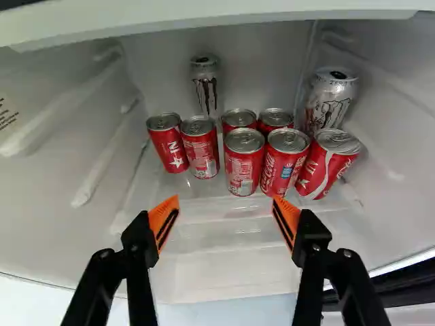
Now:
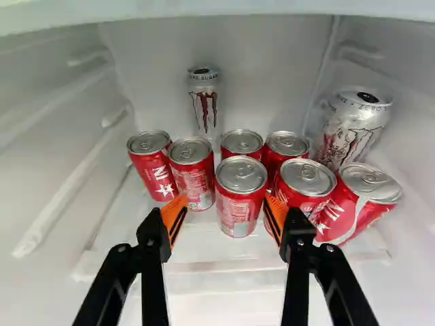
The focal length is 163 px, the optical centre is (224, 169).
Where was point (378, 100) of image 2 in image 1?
[346, 77]
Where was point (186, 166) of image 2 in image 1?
[196, 137]
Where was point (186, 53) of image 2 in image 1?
[188, 45]
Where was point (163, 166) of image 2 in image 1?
[175, 141]
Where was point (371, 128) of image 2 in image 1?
[340, 100]
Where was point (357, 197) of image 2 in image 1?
[326, 151]
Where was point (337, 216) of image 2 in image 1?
[313, 170]
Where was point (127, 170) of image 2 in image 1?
[142, 151]
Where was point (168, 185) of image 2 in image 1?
[180, 158]
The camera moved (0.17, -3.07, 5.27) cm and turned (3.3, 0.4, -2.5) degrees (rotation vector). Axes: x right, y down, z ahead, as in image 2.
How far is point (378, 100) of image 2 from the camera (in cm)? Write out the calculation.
Same point in image 1: (346, 77)
Lens distortion: small
Corrected for the turn = (346, 77) rotated by (-3.3, -0.4, 2.5) degrees = (344, 95)
Parallax in x = 344 - 378 = -34 px
Pixels from centre = 344 - 224 = 120 px
Depth = (focal length * move right - pixels from centre * move ahead) / parallax = (163 * 0.17 - 120 * 5.27) / (-34) = (27.71 - 632.4) / (-34) = -604.69 / (-34) = 17.8 cm
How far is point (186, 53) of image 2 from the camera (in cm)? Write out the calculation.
Same point in image 1: (188, 45)
Lens distortion: small
Corrected for the turn = (188, 45) rotated by (-3.3, -0.4, 2.5) degrees = (193, 58)
Parallax in x = 193 - 186 = 7 px, too small to triangulate
Depth ~ 27.6 cm
